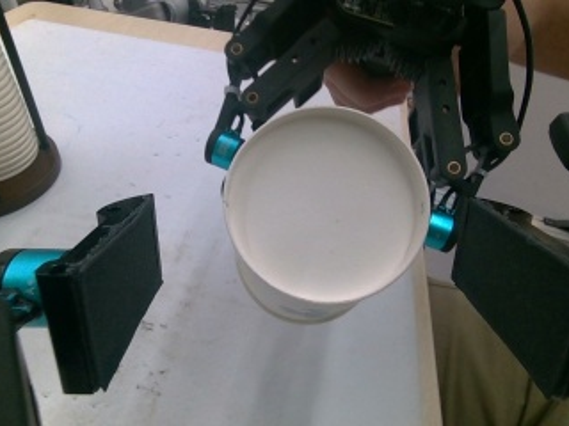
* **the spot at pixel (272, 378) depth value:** 0.22 m
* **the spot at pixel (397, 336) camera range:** 0.24 m
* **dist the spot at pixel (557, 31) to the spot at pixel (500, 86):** 0.14 m
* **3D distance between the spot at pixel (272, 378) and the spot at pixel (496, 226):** 0.17 m
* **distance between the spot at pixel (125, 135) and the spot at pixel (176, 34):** 0.26 m
